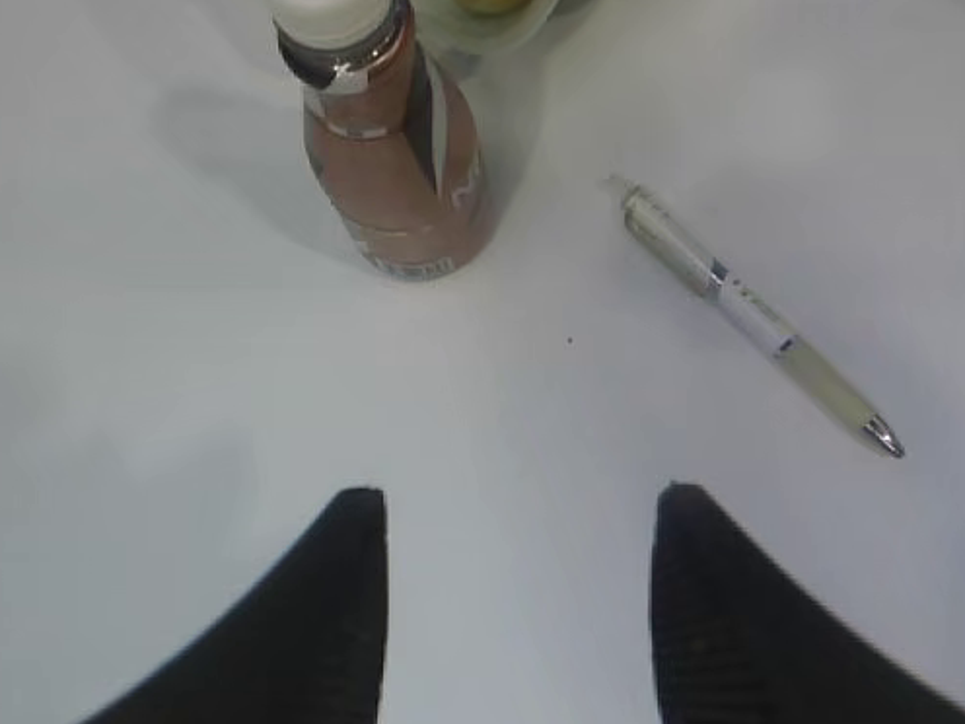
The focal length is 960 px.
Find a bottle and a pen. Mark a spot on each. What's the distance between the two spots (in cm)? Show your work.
Bottle: at (393, 154), depth ~ 29.0 cm
Pen: at (648, 222), depth ~ 37.2 cm
Gap in the image plane ~ 9.1 cm
Depth gap = 37.2 - 29.0 = 8.2 cm
Distance = sqrt(gap in the image plane**2 + depth gap**2) = sqrt(9.1**2 + 8.2**2) = 12.2 cm
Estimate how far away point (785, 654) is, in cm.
8.1
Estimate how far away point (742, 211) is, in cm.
37.9
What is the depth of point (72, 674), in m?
0.348
